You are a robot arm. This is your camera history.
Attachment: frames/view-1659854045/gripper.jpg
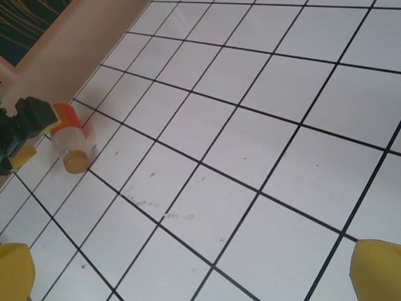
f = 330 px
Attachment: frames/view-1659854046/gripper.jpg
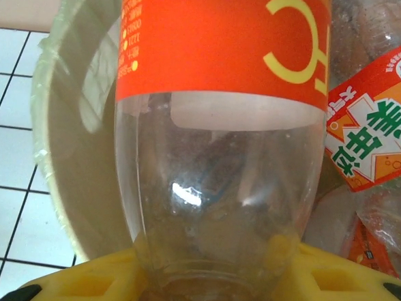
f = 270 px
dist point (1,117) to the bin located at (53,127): 435 millimetres
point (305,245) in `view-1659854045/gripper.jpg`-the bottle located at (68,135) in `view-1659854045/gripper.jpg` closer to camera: point (305,245) in `view-1659854045/gripper.jpg`
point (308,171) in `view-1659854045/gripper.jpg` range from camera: 376 millimetres
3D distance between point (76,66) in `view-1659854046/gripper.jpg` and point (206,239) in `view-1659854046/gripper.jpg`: 120 millimetres
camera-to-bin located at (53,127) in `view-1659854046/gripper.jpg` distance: 120 millimetres
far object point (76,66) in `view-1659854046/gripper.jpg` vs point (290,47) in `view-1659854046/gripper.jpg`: point (76,66) in `view-1659854046/gripper.jpg`
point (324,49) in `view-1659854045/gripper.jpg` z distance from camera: 451 millimetres
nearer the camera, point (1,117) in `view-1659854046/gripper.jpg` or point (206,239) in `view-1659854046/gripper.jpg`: point (206,239) in `view-1659854046/gripper.jpg`
